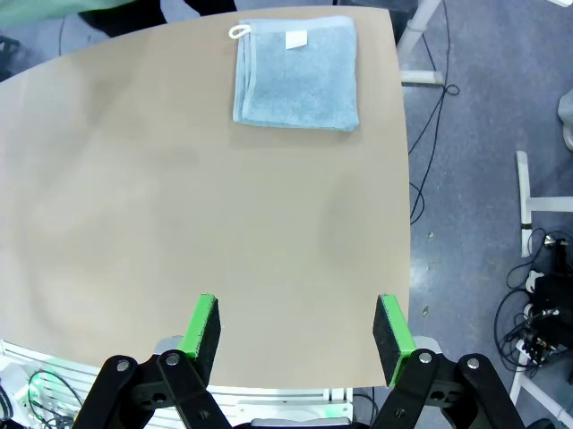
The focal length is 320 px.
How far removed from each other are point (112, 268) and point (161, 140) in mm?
219

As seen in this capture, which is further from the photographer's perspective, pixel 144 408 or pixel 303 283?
pixel 303 283

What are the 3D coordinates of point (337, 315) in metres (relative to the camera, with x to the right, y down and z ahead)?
(0.071, 0.135, 0.448)

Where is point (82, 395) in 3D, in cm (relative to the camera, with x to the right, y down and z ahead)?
(-53.4, 45.3, 63.7)

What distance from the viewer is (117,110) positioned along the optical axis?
0.46m

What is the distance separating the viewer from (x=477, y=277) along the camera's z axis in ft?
4.25

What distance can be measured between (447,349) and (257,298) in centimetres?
126.5

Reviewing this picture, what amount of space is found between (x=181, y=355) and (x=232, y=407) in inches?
24.59

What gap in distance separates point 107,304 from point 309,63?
49.1 centimetres

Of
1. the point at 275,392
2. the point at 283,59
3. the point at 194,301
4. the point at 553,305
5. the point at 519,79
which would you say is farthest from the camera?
the point at 519,79

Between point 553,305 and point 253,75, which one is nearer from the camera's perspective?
point 253,75

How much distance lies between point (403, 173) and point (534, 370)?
1634mm

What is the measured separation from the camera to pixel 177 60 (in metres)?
0.45

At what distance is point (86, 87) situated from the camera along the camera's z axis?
18.34 inches

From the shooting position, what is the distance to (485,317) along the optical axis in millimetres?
1295

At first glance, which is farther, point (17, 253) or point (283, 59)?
point (17, 253)

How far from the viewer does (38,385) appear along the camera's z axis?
0.64 meters

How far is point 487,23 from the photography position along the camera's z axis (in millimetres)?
1240

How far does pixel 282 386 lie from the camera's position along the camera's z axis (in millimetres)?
457

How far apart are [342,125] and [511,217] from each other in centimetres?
130.3

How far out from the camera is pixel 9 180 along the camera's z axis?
1.583 feet

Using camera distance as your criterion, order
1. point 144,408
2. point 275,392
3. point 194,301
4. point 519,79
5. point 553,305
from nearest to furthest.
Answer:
point 144,408 < point 194,301 < point 275,392 < point 553,305 < point 519,79

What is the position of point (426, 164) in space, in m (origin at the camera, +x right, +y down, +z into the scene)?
(0.596, -0.245, 1.299)
